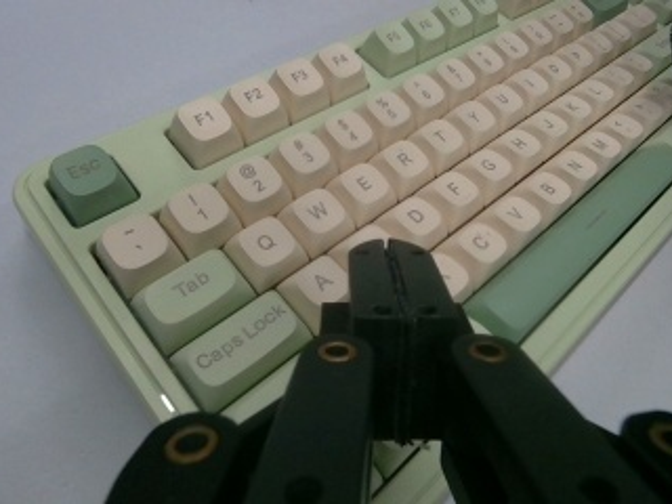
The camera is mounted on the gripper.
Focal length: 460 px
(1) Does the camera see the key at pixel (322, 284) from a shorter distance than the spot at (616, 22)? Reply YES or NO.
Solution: YES
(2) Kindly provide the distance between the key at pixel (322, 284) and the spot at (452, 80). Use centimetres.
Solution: about 10.3 centimetres
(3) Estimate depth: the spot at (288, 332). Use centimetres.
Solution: about 11.5 centimetres
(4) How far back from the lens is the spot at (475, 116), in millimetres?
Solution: about 170 millimetres
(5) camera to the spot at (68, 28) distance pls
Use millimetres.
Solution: about 220 millimetres
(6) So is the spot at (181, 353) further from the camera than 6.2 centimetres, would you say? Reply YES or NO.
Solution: YES
